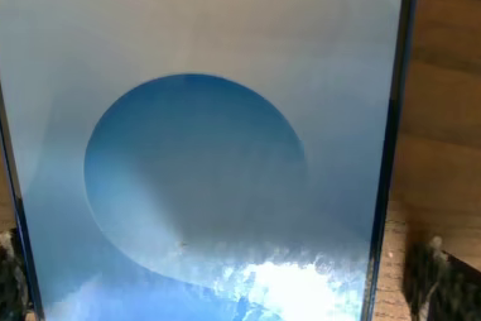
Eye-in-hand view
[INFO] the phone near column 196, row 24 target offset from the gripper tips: 0 cm left, then 6 cm up, then 1 cm forward
